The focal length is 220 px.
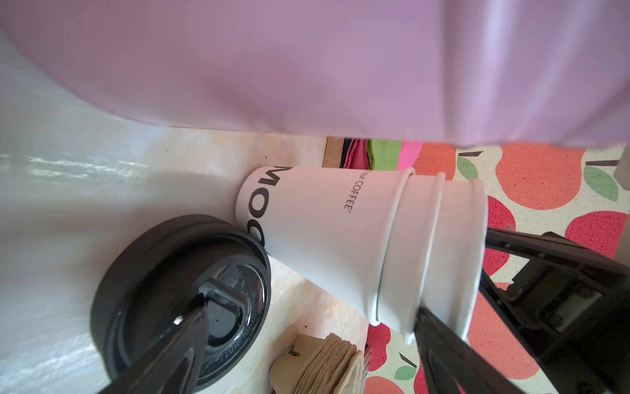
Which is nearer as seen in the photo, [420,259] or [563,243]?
[420,259]

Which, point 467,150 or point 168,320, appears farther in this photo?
point 467,150

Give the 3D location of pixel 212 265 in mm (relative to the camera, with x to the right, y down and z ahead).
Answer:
(-49, 34, 110)

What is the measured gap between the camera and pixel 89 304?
10.7cm

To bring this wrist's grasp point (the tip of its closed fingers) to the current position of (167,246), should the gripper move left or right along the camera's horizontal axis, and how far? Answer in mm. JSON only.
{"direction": "left", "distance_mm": 68}

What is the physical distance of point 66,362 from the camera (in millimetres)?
104

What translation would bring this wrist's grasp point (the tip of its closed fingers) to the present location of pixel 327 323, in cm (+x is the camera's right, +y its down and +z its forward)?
(2.9, 14.1, 25.0)

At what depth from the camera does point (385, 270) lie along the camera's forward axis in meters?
0.100

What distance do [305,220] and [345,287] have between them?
0.130 feet

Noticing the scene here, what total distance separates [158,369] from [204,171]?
103 millimetres

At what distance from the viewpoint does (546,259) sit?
0.127 m

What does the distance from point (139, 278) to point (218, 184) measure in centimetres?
7.0

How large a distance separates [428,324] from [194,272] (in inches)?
4.04

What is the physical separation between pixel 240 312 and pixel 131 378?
0.073 metres

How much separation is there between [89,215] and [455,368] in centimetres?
15.7

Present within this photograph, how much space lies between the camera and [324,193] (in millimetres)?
130

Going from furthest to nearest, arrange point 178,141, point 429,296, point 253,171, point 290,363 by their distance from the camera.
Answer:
point 290,363
point 253,171
point 178,141
point 429,296

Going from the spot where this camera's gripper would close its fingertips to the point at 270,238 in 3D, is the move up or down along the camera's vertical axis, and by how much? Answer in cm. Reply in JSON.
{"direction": "up", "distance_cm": 2.3}

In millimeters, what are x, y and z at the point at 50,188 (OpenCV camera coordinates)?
(-107, -1, 91)

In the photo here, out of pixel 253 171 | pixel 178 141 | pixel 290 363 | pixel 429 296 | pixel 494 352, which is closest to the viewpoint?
pixel 429 296

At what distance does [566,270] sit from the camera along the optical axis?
0.125m

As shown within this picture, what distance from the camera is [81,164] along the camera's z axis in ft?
0.319

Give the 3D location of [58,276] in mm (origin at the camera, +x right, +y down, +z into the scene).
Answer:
(-111, 35, 97)

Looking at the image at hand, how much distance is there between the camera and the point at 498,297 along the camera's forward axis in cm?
13.9

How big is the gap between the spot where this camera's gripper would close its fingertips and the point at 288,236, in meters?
0.050

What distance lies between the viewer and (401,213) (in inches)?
4.04

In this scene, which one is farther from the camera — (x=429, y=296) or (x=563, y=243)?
(x=563, y=243)
